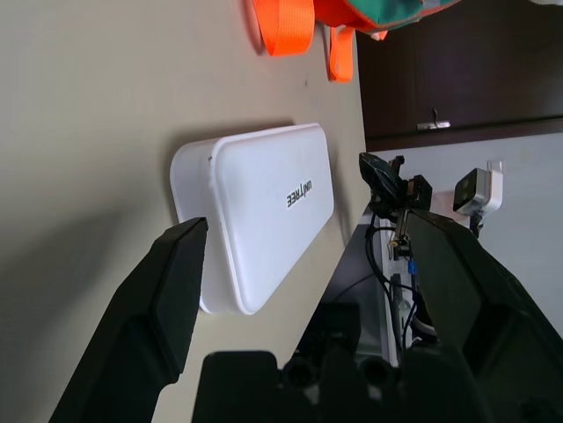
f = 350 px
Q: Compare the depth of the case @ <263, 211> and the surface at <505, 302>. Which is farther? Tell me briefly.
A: The case @ <263, 211>, I'd say.
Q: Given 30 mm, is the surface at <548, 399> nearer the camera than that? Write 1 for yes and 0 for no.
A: 0
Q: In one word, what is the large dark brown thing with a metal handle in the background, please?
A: Door
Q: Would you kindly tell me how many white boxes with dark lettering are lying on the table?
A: Just one
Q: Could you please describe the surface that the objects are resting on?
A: They are resting on a plain, light beige or greyish tabletop.
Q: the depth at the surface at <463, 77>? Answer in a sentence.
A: The surface at <463, 77> sits about 1895 mm away.
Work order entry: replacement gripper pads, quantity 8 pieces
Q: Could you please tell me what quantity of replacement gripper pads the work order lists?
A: The work order lists 8 pieces.
